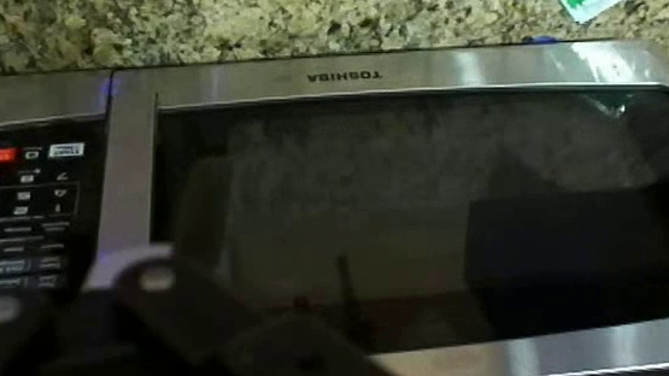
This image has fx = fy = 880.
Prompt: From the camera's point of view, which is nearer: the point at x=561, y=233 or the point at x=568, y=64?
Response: Looks like the point at x=561, y=233.

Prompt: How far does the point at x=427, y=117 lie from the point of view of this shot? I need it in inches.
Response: The camera is 22.2 in from the point at x=427, y=117.

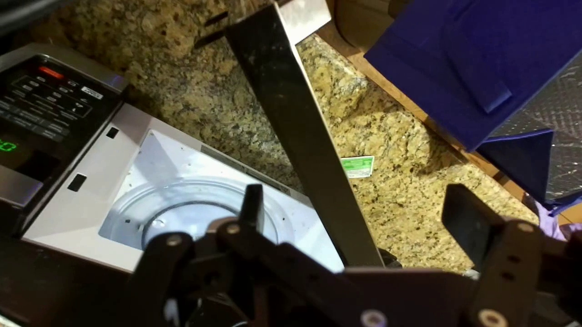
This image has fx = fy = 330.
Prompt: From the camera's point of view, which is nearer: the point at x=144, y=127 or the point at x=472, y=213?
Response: Looks like the point at x=472, y=213.

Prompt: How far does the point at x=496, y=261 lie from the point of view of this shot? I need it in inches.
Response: The camera is 3.6 in from the point at x=496, y=261.

